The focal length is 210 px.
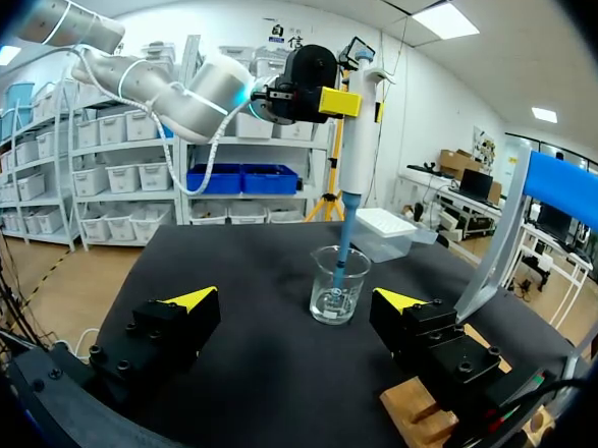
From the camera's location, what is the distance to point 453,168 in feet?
8.01

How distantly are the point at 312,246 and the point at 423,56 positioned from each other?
132.98 inches

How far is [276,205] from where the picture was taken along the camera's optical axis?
211.8cm

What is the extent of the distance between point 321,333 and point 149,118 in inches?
66.46

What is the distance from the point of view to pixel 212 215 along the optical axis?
177.2cm

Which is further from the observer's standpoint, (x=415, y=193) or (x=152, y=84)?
(x=415, y=193)

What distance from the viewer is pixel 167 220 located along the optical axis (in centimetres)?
162.2

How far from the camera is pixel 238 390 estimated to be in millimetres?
150

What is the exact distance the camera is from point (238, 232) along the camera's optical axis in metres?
0.46

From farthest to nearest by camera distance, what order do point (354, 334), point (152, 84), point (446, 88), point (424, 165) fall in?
point (446, 88)
point (424, 165)
point (152, 84)
point (354, 334)

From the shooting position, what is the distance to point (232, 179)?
4.899 feet

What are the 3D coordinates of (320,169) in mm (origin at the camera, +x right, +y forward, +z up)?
(220, 2148, 557)

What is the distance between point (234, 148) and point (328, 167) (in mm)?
941

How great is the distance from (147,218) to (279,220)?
120.3cm

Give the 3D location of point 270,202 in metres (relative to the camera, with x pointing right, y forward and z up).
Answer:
(-0.279, 2.082, 0.214)

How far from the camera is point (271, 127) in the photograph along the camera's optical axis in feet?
4.66

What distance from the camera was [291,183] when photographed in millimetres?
1611

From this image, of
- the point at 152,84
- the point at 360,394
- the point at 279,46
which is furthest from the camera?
the point at 279,46

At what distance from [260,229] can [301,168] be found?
1.81 meters

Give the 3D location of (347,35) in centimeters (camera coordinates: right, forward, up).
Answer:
(57.0, 169.3, 214.5)

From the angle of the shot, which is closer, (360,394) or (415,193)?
(360,394)

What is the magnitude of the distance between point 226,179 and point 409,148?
7.583ft
